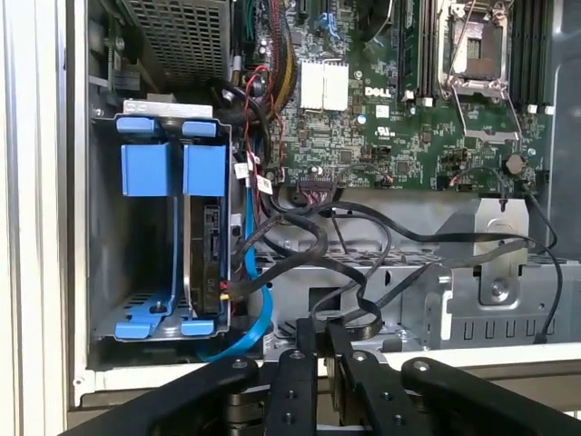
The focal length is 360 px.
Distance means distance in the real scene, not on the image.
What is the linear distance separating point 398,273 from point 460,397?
186 mm

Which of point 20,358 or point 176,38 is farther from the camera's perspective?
point 20,358

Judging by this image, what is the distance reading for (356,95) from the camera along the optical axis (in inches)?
13.29

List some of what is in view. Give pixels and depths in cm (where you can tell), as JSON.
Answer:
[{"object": "blue wire", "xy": [266, 304]}, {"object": "black wire", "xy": [280, 249]}, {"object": "dark disk", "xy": [211, 254], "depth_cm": 19.6}]

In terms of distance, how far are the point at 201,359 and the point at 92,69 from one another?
0.160 m

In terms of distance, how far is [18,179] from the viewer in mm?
303

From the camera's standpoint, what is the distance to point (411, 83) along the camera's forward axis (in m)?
0.324

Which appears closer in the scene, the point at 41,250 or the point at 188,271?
the point at 188,271

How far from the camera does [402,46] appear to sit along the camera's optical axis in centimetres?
33.8

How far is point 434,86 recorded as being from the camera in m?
0.346

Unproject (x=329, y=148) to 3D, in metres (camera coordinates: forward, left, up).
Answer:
(0.336, -0.037, 0.069)

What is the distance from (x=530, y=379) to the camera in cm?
21.0

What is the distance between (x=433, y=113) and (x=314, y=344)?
0.302m

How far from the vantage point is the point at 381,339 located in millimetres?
245

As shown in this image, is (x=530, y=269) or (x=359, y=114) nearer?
(x=530, y=269)

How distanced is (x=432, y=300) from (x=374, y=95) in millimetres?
206

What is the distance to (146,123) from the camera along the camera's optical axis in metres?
0.178

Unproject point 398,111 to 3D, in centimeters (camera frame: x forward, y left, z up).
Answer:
(34.6, -10.4, 10.8)
